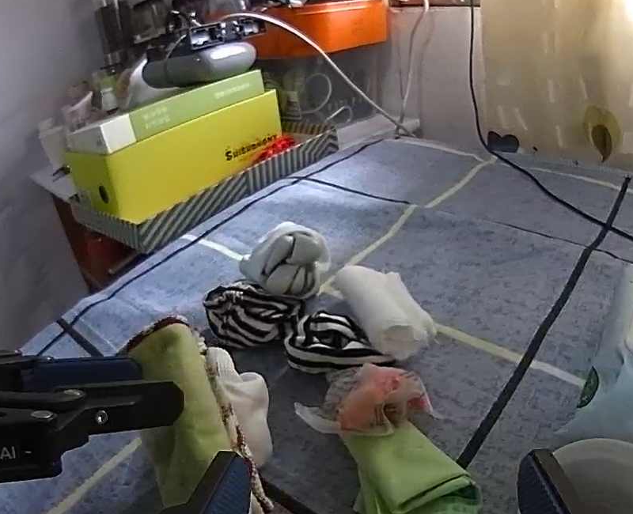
(1) How much farther away does the point at (432,143) sit than the point at (201,308)?
Solution: Approximately 10 inches.
(2) whats closer to the camera the point at (85,406) or the point at (211,149)
Solution: The point at (85,406).
(3) If I'm looking through this camera, how far away is the point at (372,75)?
Solution: Approximately 32 inches.
